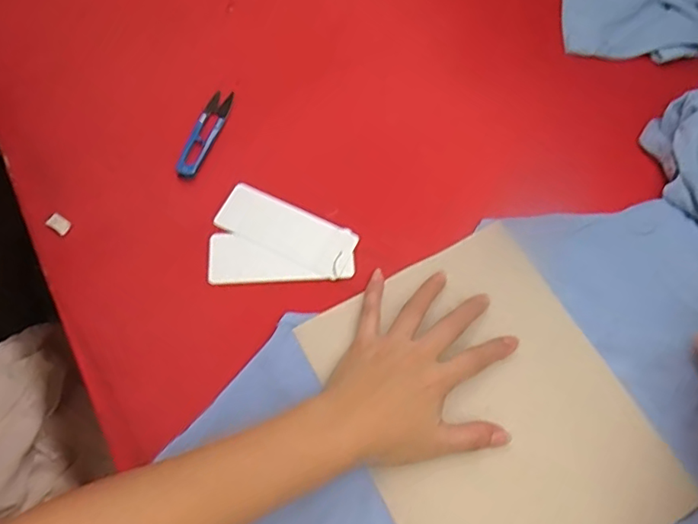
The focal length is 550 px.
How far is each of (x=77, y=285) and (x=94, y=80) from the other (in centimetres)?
19.0

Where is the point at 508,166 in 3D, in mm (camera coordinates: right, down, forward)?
(166, -100, 574)

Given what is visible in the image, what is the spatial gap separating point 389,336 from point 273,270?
0.116 metres

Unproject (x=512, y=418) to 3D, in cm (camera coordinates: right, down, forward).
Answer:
(12.3, 11.7, 41.3)

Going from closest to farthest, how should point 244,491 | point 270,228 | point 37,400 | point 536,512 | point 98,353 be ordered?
point 244,491
point 536,512
point 98,353
point 270,228
point 37,400

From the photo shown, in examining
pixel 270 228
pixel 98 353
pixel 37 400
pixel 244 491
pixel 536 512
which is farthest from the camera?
pixel 37 400

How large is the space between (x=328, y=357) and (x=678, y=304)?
289 millimetres

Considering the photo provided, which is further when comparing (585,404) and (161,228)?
(161,228)

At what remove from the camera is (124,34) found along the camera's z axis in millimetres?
529

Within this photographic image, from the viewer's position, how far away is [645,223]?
0.485 meters

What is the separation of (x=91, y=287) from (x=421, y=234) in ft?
0.934

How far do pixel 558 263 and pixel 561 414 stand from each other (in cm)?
12.9

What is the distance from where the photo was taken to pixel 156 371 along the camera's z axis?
0.426 meters

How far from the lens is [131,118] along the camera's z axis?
0.498 metres

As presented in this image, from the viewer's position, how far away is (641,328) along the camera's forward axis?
1.459 feet

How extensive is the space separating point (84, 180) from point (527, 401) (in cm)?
40.8

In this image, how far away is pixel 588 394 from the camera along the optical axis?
419 mm

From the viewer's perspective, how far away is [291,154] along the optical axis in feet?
1.670

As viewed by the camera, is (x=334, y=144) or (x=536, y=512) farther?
(x=334, y=144)

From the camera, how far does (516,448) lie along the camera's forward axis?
0.403 m

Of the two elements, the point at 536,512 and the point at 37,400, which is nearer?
the point at 536,512

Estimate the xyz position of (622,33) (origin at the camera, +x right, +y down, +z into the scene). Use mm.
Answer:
(285, -238, 574)

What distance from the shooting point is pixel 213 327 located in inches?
17.35
